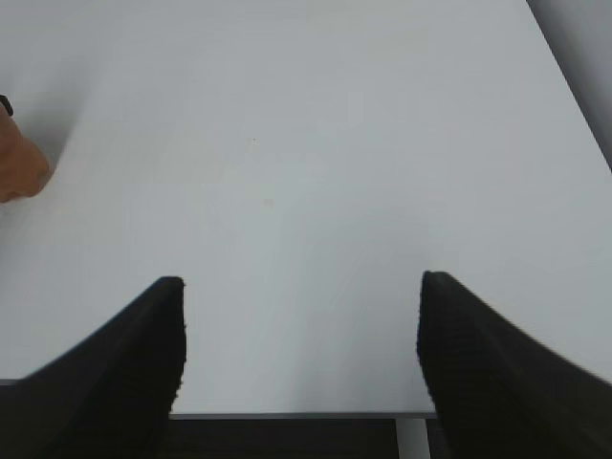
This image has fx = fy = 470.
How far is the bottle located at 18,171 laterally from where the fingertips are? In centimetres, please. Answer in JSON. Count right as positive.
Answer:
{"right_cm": -23.4}
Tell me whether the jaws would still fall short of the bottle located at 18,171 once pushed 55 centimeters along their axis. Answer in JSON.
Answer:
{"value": false}
